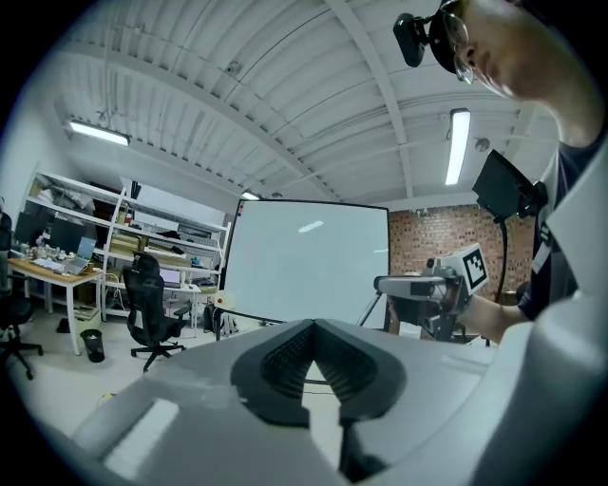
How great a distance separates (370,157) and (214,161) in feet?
8.290

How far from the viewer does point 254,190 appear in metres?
2.863

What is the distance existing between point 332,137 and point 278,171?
1.099 meters

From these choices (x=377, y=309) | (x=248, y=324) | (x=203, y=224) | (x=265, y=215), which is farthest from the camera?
(x=248, y=324)

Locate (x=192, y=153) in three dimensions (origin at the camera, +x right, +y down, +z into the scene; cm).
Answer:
(-189.6, -152.6, 173.9)

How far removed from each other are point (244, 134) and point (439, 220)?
305.1 cm

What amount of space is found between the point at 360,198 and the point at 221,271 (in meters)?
2.872

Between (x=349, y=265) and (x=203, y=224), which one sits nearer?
(x=349, y=265)

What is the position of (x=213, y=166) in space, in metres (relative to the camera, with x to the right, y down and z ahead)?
(-1.706, -1.435, 2.127)

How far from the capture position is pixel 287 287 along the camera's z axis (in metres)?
0.907

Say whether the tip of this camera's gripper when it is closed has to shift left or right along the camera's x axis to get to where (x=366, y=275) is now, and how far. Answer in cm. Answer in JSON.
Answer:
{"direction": "right", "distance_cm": 36.7}

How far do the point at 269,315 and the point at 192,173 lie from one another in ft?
9.218

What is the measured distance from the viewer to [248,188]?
111.64 inches

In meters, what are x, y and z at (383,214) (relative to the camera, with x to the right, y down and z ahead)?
(0.542, -0.230, 0.954)

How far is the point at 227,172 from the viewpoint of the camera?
2305 millimetres

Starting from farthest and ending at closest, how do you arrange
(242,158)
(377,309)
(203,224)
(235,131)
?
(203,224) → (242,158) → (235,131) → (377,309)

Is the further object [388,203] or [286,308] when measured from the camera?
[388,203]

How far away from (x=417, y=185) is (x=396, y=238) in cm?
104.4

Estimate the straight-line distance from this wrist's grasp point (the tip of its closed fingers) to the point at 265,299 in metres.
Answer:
0.895

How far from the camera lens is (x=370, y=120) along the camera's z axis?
1223 millimetres

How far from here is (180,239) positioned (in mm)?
1899

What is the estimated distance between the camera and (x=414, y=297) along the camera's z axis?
0.173 m

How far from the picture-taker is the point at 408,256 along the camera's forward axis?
80.94 inches

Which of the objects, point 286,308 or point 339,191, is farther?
point 339,191

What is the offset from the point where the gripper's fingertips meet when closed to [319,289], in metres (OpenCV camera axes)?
(0.066, 0.227, 0.776)

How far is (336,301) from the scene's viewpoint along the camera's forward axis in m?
0.860

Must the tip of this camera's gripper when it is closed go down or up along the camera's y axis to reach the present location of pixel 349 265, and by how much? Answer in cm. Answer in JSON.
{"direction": "down", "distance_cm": 7.2}
